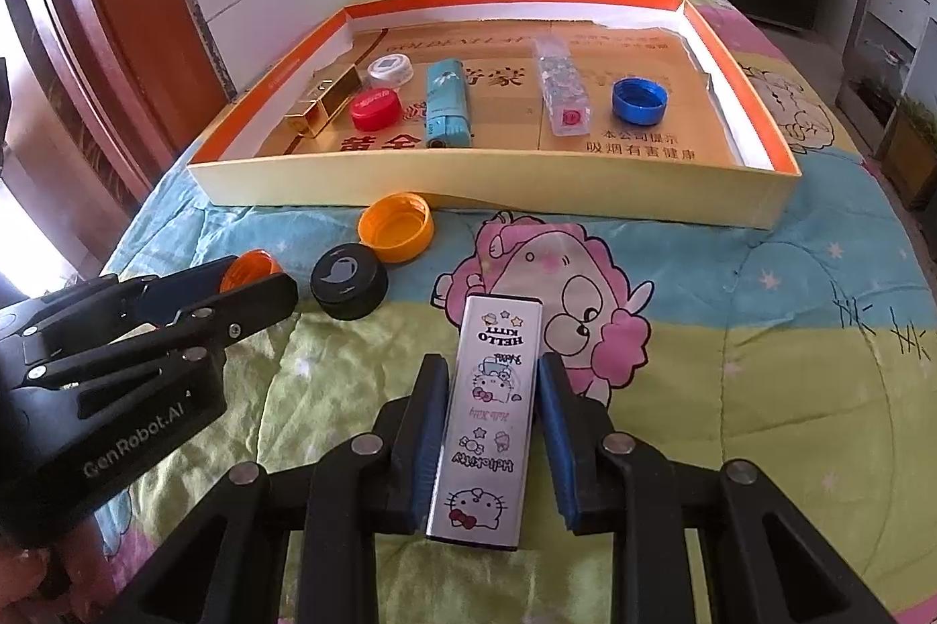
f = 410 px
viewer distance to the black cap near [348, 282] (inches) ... 5.8
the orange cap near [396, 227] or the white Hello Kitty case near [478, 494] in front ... white Hello Kitty case
